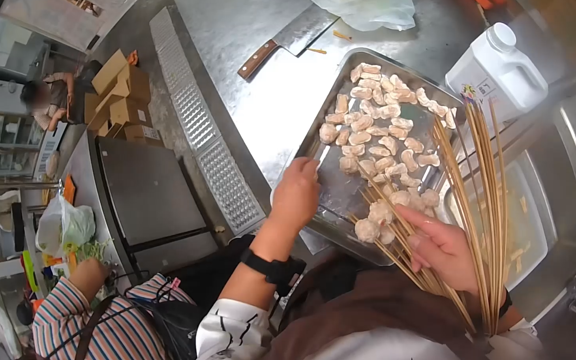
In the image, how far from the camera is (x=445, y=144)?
0.21m

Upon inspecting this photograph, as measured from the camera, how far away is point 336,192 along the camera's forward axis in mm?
516

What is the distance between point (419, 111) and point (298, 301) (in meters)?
0.48

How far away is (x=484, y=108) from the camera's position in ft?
1.13

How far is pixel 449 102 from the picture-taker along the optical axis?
426mm

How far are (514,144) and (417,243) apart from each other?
0.46 m

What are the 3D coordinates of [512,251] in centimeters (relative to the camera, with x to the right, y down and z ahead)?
(73.6, 24.2, 52.2)

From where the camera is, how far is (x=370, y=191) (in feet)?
1.59

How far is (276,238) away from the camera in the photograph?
1.171 ft

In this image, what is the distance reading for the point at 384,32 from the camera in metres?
0.49

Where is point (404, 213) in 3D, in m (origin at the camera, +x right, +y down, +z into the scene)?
(0.138, 0.040, 0.264)

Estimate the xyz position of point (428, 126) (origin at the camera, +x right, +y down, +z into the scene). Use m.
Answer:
(0.297, -0.119, 0.453)

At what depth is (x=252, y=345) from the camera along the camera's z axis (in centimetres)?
28.3

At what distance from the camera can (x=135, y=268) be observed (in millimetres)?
802

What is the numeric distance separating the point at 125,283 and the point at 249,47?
889 millimetres

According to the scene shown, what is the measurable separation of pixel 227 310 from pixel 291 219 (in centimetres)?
17.1

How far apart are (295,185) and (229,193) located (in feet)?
4.06

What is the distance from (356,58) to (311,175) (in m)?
0.28
